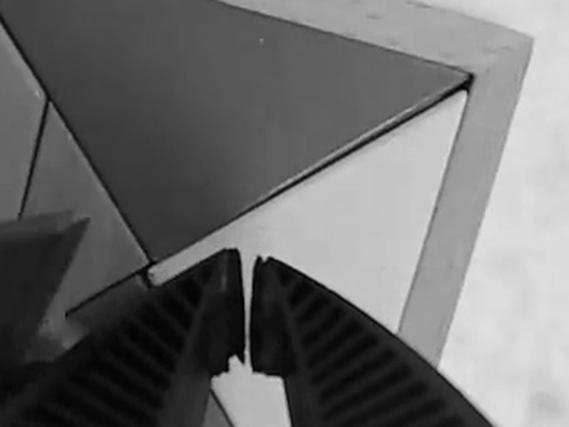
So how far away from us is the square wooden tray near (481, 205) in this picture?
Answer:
141mm.
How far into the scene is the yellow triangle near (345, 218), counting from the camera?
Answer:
139mm.
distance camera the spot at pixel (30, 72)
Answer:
135mm.
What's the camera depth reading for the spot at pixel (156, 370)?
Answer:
99mm.
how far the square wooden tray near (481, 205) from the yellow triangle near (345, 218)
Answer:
26mm.
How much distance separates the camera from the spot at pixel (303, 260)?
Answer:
140mm.
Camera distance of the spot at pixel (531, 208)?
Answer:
149mm.
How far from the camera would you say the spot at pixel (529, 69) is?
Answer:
147mm.
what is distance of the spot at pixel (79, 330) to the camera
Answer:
140mm.
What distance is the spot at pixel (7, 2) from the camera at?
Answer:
134mm.
